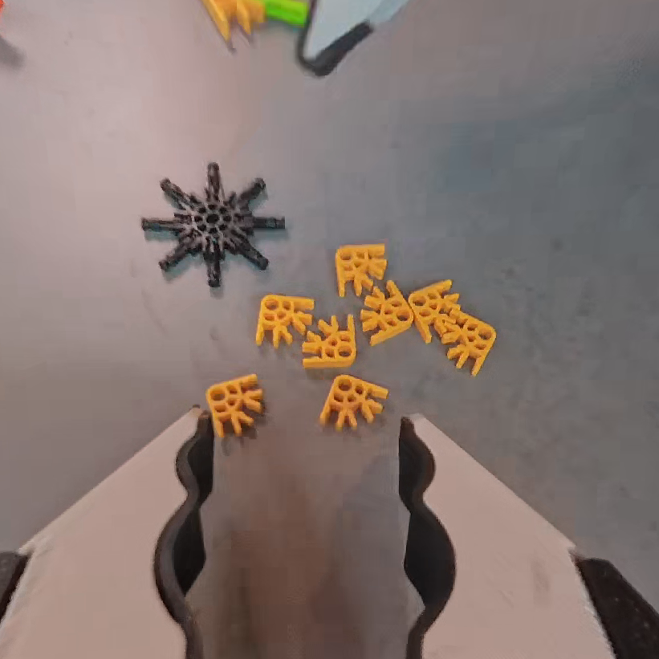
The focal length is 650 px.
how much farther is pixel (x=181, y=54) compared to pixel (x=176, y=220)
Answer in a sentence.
From the camera, pixel (x=181, y=54) is more distant than pixel (x=176, y=220) by 1.5 in.

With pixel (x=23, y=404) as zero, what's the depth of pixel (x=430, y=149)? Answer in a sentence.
With pixel (x=23, y=404) set to zero depth, pixel (x=430, y=149) sits at 2.1 in.

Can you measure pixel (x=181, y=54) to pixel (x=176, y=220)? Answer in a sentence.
The estimated distance from pixel (x=176, y=220) to pixel (x=181, y=54) is 2.6 in.

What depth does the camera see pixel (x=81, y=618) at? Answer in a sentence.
Along the camera's viewing axis, pixel (x=81, y=618) is 3.0 in out.

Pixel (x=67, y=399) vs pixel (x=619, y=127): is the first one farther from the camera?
No.

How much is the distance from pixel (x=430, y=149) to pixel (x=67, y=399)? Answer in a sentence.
The distance separating pixel (x=430, y=149) and pixel (x=67, y=399) is roughly 5.3 in.

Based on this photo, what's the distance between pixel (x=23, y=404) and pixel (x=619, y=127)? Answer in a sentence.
distance from pixel (x=23, y=404) to pixel (x=619, y=127) is roughly 7.9 in

